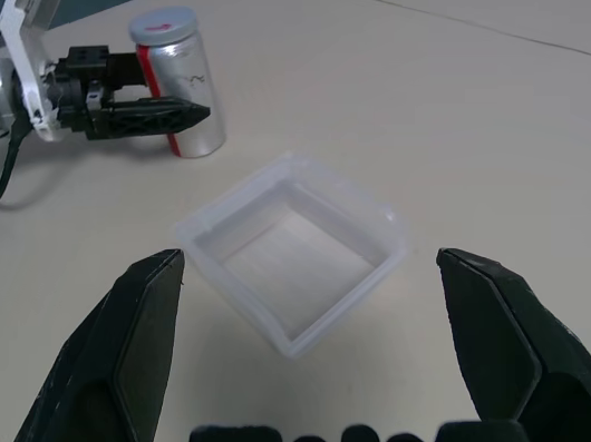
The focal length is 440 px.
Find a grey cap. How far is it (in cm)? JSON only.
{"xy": [167, 25], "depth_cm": 33.5}
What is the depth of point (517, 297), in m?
0.092
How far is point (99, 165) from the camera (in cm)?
42.1
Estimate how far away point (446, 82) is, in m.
0.433
